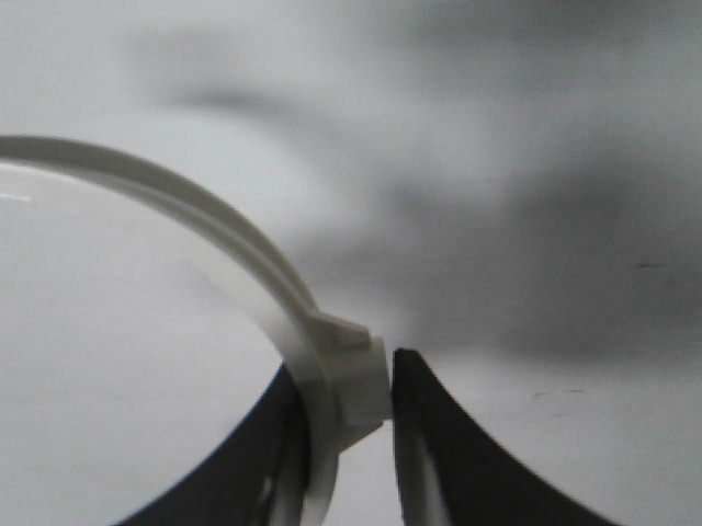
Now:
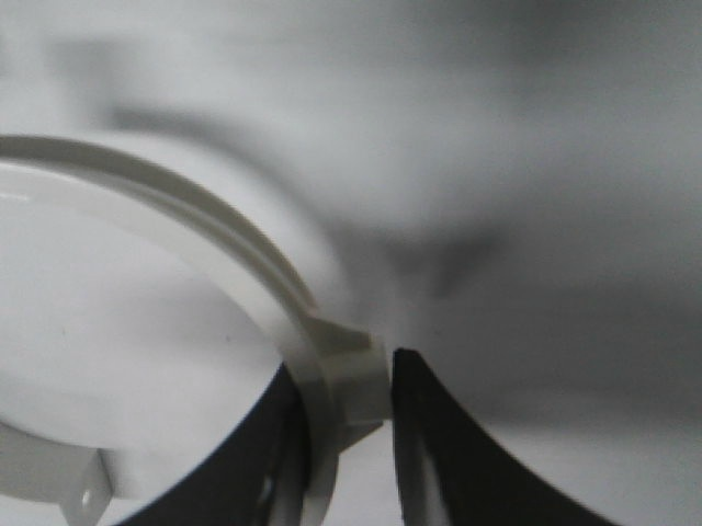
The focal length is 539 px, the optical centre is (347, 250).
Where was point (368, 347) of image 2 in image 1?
moved
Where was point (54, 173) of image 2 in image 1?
moved
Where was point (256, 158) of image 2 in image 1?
out of view
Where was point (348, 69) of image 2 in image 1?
out of view
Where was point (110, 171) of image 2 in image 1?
moved
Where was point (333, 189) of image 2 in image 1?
out of view
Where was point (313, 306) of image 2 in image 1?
moved
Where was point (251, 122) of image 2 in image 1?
out of view
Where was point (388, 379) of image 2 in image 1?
on the gripper
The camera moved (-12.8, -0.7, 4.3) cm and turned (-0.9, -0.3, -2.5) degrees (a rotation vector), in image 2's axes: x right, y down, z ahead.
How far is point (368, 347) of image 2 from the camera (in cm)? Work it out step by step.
In image 1: it moved, so can't triangulate
Depth ≈ 11.0 cm
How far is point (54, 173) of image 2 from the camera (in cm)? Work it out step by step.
In image 1: it moved, so can't triangulate
Depth ≈ 8.7 cm
